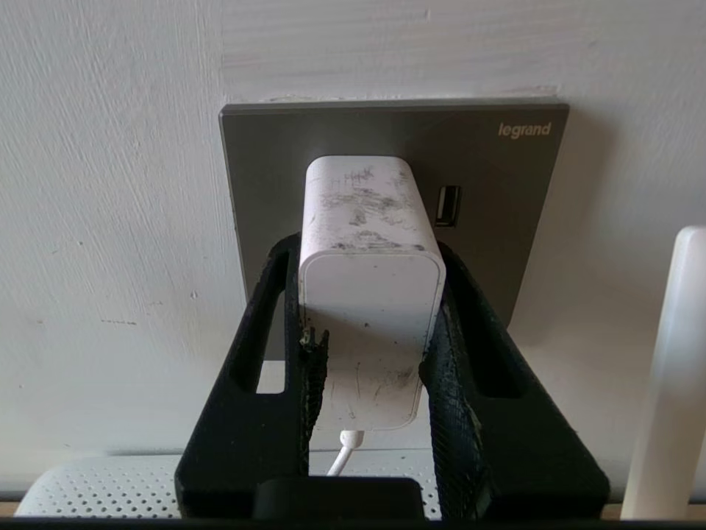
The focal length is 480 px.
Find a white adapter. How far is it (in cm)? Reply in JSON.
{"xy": [373, 273], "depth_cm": 9.5}
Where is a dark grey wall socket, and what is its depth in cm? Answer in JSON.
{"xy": [477, 146], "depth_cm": 12.4}
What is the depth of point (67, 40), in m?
0.121
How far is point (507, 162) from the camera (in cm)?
12.6
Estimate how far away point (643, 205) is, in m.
0.149
